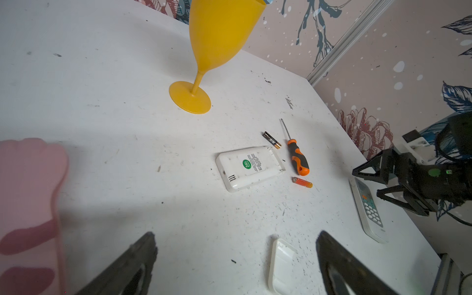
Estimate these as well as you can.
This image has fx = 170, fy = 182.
Q: If the gripper traveled in a straight line from the camera to each object, which trip would be shorter, the orange-and-black screwdriver near x=297, y=156 or the yellow goblet near x=219, y=38?
A: The yellow goblet.
Q: In OpenGL-style texture coordinates with v = 0 at the bottom of the image, which has the greater v, the white remote control near x=249, y=167 or the yellow goblet near x=219, y=38?
A: The yellow goblet.
Q: Suppose the image were accidentally flipped horizontally. Would the orange-and-black screwdriver near x=297, y=156 then show up to the right or left of the yellow goblet near x=219, y=38?
A: Left.
